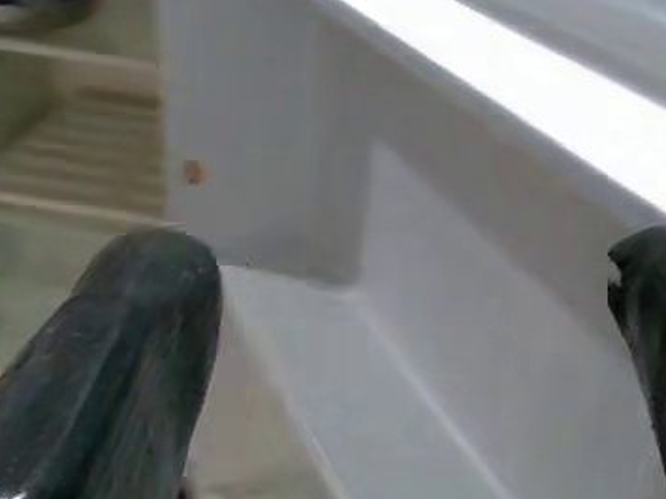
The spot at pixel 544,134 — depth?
The depth is 6 inches.
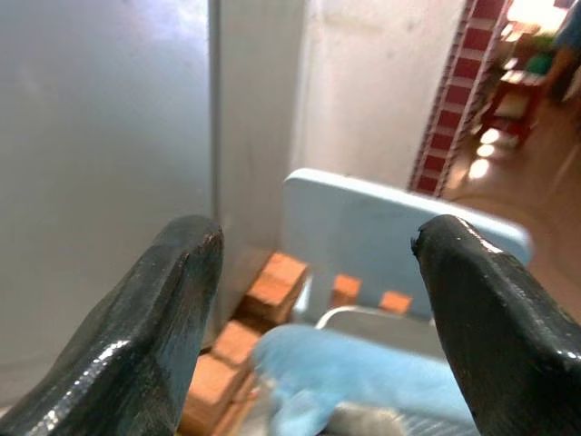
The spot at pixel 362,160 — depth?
The depth is 36 inches.
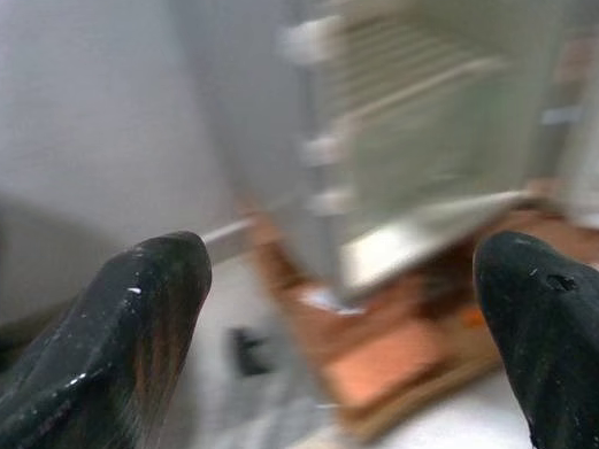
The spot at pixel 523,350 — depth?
The depth is 3 inches.
